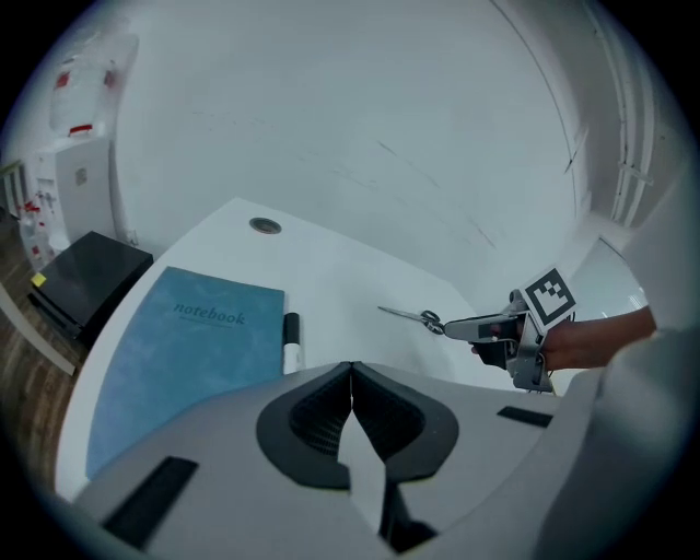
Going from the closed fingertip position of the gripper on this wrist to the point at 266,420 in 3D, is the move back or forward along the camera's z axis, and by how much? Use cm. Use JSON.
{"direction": "back", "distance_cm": 6.5}

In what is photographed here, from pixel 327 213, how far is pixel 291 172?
0.204 m

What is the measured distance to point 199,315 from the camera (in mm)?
123

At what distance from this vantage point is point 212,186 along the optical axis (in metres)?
0.458

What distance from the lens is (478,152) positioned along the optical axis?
0.512 meters

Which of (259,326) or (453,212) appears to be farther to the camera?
(453,212)

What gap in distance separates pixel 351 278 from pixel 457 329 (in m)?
0.207

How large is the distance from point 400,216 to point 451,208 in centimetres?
27.1

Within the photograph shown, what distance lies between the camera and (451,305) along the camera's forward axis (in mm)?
494

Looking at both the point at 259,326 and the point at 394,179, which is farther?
the point at 394,179

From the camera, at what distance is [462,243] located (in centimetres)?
82.6

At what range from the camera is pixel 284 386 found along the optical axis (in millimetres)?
70

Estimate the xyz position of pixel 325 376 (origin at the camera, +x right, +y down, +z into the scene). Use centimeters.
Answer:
(-1.3, 5.4, 8.4)

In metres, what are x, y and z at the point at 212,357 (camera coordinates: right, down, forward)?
(-0.112, 0.064, 0.106)

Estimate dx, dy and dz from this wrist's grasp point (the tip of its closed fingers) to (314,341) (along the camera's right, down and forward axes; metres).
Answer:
(-0.048, 0.018, 0.073)

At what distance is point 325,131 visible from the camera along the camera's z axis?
435 millimetres

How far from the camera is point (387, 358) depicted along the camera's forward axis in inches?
8.41

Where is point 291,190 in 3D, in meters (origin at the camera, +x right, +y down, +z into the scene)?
(-0.209, -0.326, 0.541)

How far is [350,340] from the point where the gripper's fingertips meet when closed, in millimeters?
102

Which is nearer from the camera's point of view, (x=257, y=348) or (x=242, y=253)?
(x=257, y=348)

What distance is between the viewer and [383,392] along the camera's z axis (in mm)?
72

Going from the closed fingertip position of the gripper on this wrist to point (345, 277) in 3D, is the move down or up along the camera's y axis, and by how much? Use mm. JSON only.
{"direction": "up", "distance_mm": 59}

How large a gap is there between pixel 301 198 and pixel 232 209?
312 mm

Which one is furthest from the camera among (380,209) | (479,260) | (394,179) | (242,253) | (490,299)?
(490,299)

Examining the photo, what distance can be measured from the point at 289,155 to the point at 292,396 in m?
0.646

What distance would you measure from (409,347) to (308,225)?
0.364m

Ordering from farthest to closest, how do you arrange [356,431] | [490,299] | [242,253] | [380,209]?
[490,299]
[380,209]
[242,253]
[356,431]
